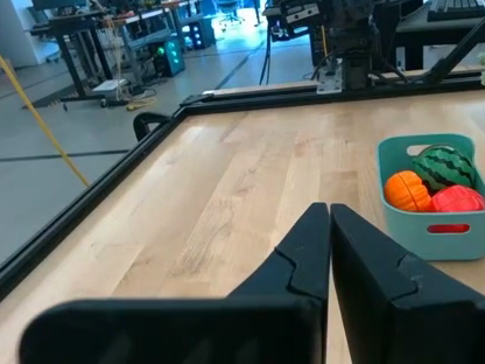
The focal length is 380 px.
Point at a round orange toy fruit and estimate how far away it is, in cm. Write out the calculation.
Location: (406, 193)
Edges: (384, 191), (427, 191)
Span in the image = 427 - 384 = 43 px
True span ≈ 4.2 cm
Distance = focal length × true span / span in the image = 380 × 4.2 / 43 = 37.1 cm
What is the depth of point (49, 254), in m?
0.414
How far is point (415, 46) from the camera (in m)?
1.082
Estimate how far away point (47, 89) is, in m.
4.737
